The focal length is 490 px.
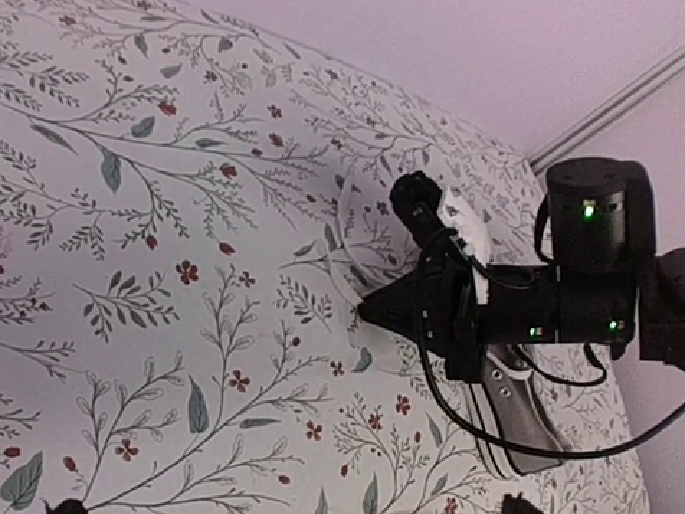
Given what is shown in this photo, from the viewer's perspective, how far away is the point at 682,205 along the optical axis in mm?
707

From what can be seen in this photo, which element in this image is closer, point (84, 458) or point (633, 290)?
point (84, 458)

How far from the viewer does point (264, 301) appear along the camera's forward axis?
342 mm

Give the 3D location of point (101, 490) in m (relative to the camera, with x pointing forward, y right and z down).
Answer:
(0.211, -0.123, 0.120)

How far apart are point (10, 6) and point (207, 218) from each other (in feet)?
0.859

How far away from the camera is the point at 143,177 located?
0.324m

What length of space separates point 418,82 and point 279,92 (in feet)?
0.890

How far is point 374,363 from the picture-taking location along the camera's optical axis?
0.382 metres

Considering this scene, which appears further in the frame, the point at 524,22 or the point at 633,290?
the point at 524,22

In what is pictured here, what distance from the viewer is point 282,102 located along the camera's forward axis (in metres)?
0.473

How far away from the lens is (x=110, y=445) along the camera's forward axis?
0.227 m

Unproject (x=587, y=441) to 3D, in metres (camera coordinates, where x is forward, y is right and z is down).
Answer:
(0.563, 0.329, 0.235)

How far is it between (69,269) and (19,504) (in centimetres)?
13.8

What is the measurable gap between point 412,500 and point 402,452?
0.038 m

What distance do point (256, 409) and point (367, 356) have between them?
0.372ft

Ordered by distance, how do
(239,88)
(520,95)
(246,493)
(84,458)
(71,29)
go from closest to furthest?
1. (84,458)
2. (246,493)
3. (71,29)
4. (239,88)
5. (520,95)

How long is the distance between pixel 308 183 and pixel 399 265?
0.115m

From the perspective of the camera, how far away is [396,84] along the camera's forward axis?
66.7 cm

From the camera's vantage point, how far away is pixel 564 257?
11.57 inches

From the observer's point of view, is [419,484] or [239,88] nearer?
[419,484]

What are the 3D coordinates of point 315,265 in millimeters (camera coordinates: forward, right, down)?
(391, -21, 7)

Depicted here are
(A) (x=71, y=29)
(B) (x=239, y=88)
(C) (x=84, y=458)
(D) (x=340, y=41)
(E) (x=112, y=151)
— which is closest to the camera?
(C) (x=84, y=458)

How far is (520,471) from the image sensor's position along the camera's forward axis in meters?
0.397
